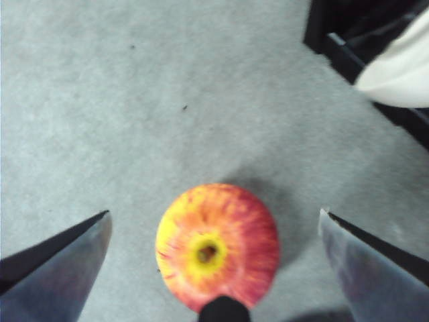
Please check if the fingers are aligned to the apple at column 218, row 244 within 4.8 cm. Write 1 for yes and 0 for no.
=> 1
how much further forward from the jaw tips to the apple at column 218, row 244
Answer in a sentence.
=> Looking down the gripper's axis, the fingertips are behind the apple at column 218, row 244 by 0.5 in.
